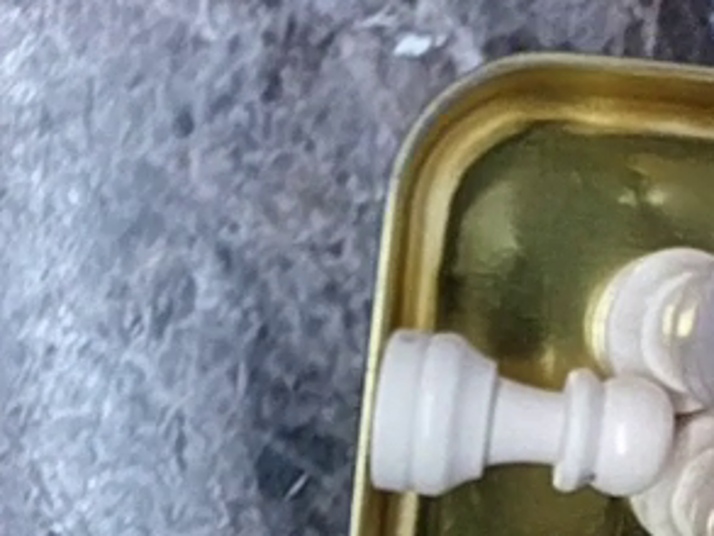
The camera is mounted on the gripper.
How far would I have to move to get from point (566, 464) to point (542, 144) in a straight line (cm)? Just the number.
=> 3.4
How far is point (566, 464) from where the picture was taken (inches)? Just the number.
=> 2.9
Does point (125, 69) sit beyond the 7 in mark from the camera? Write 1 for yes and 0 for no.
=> 0
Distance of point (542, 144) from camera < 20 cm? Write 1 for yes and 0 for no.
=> 1
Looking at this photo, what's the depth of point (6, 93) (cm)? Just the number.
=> 9.4
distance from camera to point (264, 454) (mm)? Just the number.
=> 91
